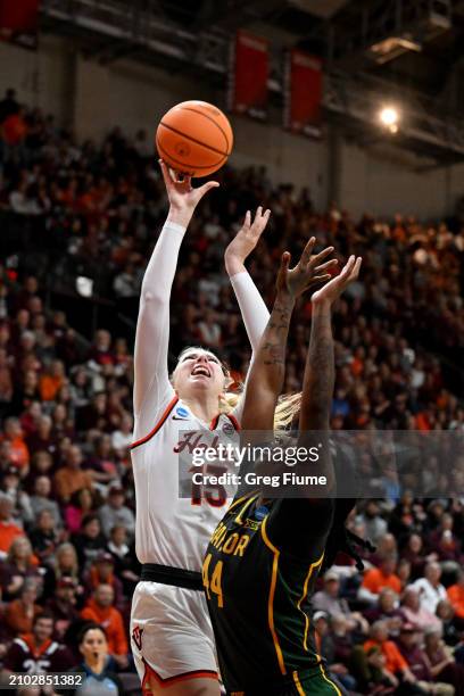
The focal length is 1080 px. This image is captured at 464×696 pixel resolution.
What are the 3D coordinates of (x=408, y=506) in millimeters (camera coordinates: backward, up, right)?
(-13320, -1960, 2185)

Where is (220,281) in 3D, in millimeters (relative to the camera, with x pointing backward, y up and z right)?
(-16547, 1021, -183)

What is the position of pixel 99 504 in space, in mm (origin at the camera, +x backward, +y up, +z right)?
(-10250, -1487, -1260)

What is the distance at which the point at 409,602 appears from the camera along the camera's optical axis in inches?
436

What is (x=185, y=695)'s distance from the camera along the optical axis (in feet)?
12.4

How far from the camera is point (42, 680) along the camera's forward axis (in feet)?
21.1

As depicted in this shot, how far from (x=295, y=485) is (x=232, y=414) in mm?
1411

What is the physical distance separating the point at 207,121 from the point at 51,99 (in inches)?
615

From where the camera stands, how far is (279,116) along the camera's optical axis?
22.6 meters

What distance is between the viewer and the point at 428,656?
1064 centimetres

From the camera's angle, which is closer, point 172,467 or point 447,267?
point 172,467

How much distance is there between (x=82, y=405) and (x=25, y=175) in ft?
15.2

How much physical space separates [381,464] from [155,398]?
2.19 meters

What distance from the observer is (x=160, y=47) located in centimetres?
1912

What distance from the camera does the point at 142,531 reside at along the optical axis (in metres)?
4.01

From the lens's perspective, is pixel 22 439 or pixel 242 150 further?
pixel 242 150

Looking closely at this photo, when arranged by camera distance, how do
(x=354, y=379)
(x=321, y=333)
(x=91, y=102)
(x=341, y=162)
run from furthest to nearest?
1. (x=341, y=162)
2. (x=91, y=102)
3. (x=354, y=379)
4. (x=321, y=333)

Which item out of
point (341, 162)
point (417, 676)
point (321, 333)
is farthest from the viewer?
point (341, 162)

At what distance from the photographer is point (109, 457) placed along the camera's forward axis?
11070 mm

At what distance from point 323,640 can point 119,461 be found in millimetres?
2936

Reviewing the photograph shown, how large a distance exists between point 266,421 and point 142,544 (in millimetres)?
1065

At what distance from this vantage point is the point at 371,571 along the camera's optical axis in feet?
37.9

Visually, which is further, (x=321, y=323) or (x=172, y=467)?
(x=172, y=467)
